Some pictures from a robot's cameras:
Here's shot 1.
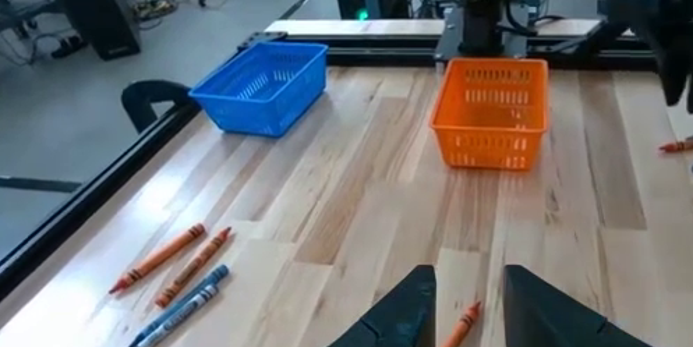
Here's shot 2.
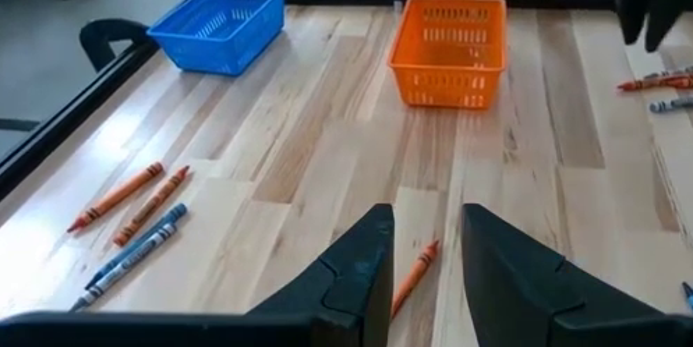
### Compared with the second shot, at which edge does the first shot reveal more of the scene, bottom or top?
top

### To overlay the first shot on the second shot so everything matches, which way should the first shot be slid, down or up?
up

